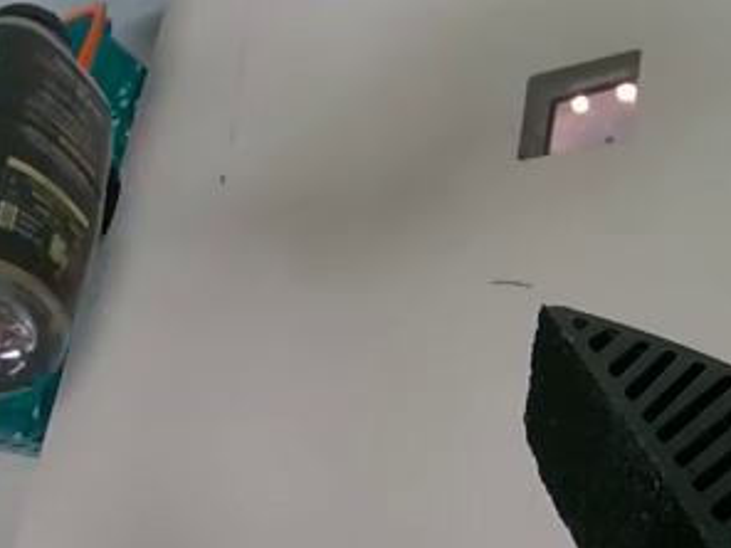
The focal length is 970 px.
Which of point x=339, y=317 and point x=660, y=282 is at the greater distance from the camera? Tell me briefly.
Point x=339, y=317 is farther.
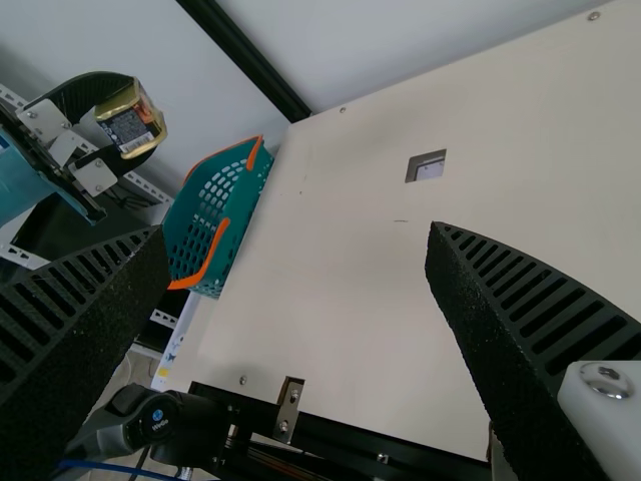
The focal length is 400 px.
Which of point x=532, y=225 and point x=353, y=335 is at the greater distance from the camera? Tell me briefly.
Point x=353, y=335 is farther.
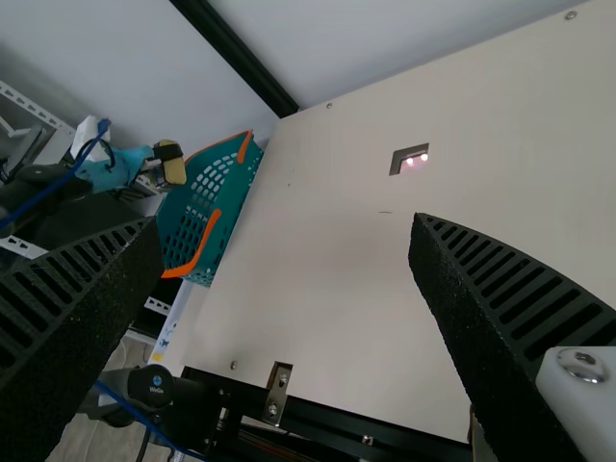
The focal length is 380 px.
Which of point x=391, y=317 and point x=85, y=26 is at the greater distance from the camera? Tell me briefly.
Point x=85, y=26 is farther.
